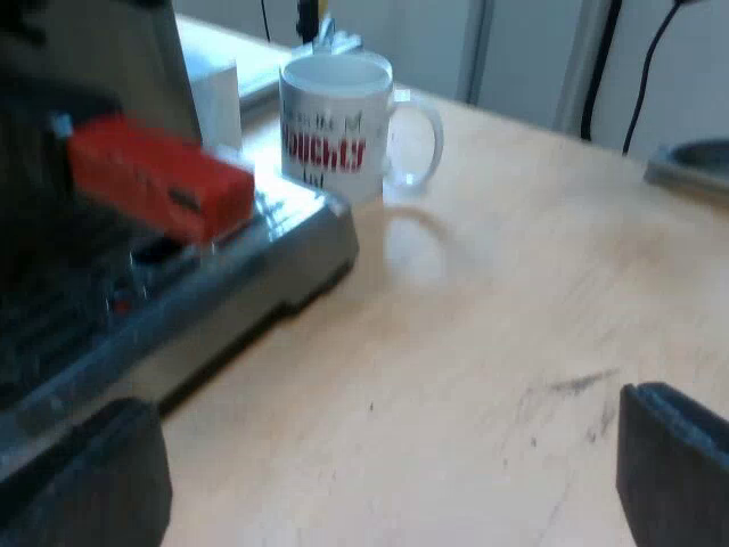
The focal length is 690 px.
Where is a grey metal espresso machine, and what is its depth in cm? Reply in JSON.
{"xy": [115, 312], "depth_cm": 33.1}
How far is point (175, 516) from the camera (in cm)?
30.7
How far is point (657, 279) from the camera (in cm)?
48.2
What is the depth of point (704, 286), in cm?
48.0
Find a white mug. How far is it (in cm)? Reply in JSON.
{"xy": [340, 101], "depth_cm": 47.1}
